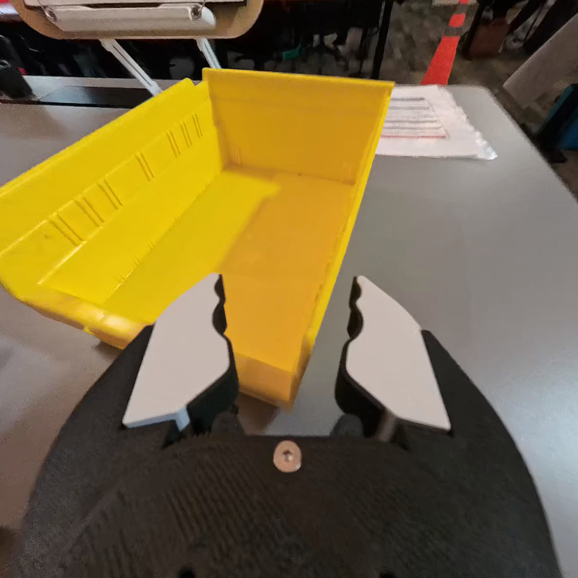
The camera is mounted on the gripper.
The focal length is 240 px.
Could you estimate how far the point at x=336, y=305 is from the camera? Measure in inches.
Its depth is about 8.4 in.
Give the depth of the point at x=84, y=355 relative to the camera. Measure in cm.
The point at x=84, y=355 sits about 19.5 cm away.
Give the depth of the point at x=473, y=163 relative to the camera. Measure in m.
Roughly 0.337 m.
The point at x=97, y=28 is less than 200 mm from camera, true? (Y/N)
N
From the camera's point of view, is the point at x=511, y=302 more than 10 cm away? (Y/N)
Y
